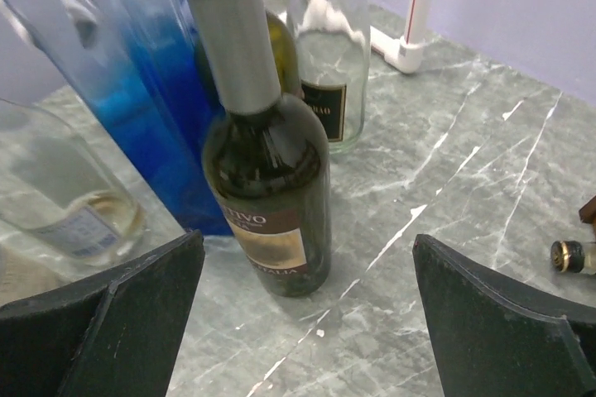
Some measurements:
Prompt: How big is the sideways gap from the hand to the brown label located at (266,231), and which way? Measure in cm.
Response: left 2.7

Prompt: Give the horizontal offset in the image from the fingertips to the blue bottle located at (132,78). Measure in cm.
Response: left 11.2

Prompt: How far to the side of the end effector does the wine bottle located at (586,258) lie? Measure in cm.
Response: right 23.8

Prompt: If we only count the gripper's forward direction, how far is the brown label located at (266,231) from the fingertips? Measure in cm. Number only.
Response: 4.1

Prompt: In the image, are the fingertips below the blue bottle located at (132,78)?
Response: yes

